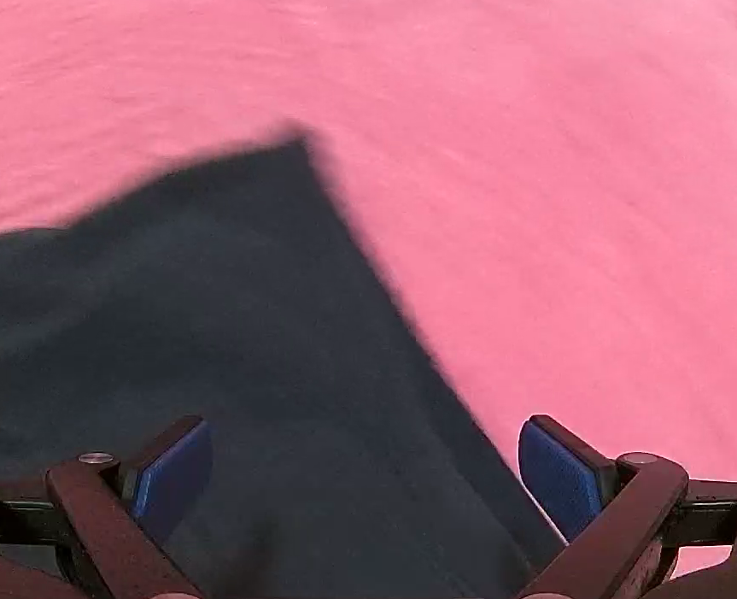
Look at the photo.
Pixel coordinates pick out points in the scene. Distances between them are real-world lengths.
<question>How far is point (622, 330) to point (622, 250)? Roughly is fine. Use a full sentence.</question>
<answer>Between point (622, 330) and point (622, 250), the distance is 0.04 m.</answer>
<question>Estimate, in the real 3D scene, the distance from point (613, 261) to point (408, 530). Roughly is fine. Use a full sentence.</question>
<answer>Measured in 3D, the distance from point (613, 261) to point (408, 530) is 0.17 m.</answer>
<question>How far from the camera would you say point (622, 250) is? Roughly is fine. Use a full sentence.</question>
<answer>Looking through the camera, point (622, 250) is about 0.31 m away.</answer>
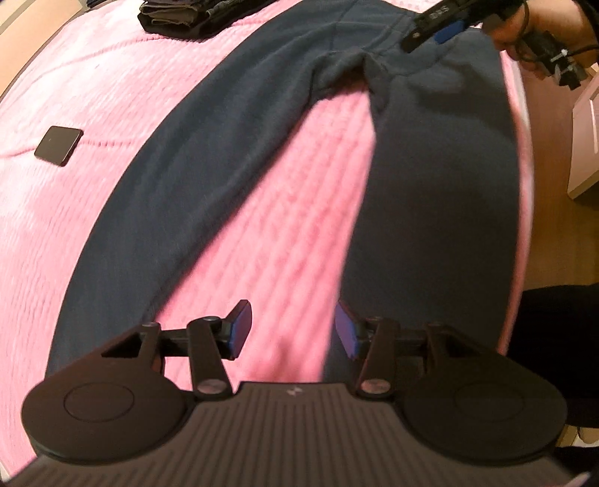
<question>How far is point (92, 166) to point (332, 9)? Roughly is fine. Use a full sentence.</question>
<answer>Between point (92, 166) and point (332, 9), the distance is 0.48 m.</answer>
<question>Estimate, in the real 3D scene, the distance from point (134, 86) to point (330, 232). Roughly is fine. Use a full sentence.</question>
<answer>Measured in 3D, the distance from point (134, 86) to point (330, 232) is 0.41 m.</answer>
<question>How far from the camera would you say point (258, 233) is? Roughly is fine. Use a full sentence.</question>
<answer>Looking through the camera, point (258, 233) is about 0.25 m away.</answer>
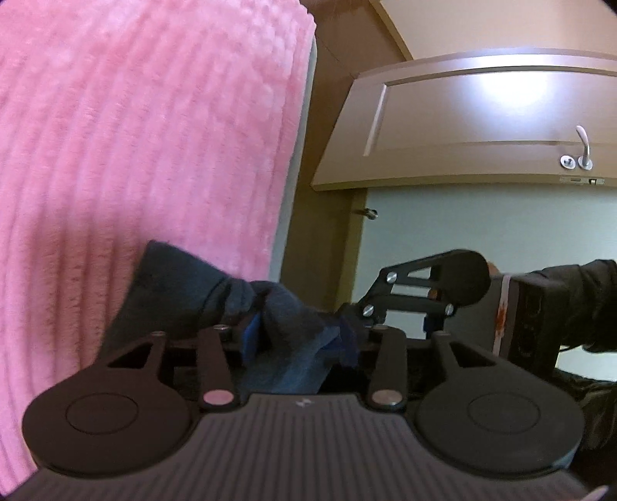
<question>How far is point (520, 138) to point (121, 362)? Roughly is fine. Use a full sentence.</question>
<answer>Between point (520, 138) and point (121, 362), the distance is 0.97 m.</answer>
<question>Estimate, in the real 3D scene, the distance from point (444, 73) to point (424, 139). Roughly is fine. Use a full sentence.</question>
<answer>Measured in 3D, the distance from point (444, 73) to point (424, 139) is 0.44 m.</answer>
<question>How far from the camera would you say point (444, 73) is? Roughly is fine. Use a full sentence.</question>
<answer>Looking through the camera, point (444, 73) is about 0.96 m away.</answer>
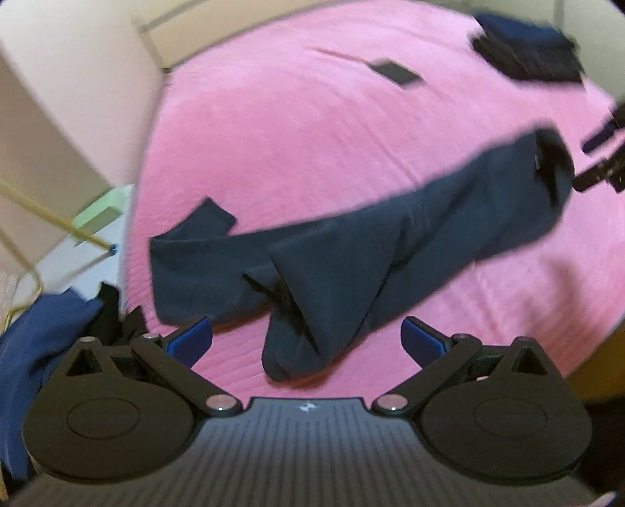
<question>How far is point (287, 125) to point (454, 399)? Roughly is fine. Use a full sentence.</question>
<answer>Between point (287, 125) and point (454, 399), the distance is 0.63 m.</answer>
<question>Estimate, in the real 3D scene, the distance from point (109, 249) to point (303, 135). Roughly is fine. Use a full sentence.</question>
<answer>Measured in 3D, the distance from point (109, 249) to point (303, 135) is 0.50 m.</answer>
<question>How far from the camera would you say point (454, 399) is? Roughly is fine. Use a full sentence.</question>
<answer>Looking through the camera, point (454, 399) is about 0.06 m away.</answer>
